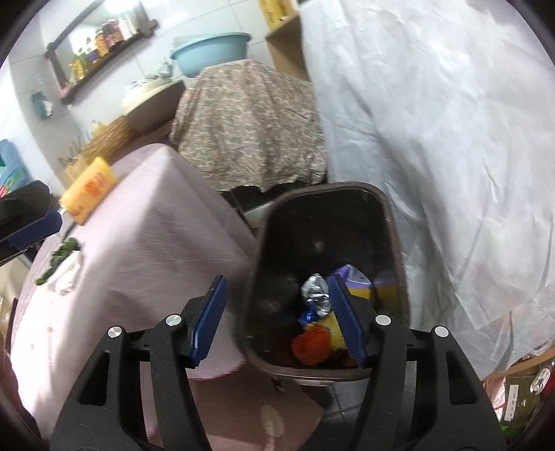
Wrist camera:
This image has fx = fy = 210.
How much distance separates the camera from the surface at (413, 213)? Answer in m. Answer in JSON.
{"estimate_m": 0.315}
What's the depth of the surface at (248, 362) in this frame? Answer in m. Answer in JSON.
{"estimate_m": 0.209}
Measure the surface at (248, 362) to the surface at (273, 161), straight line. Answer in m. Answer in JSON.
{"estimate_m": 0.745}
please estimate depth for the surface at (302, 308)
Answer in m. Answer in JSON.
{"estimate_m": 0.461}
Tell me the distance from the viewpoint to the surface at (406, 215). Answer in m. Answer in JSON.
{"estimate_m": 0.336}
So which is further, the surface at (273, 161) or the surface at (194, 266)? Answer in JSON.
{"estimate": "surface at (273, 161)"}
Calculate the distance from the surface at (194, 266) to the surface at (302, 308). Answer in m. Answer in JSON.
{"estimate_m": 0.306}
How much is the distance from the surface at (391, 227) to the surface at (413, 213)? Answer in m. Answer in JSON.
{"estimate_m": 0.097}
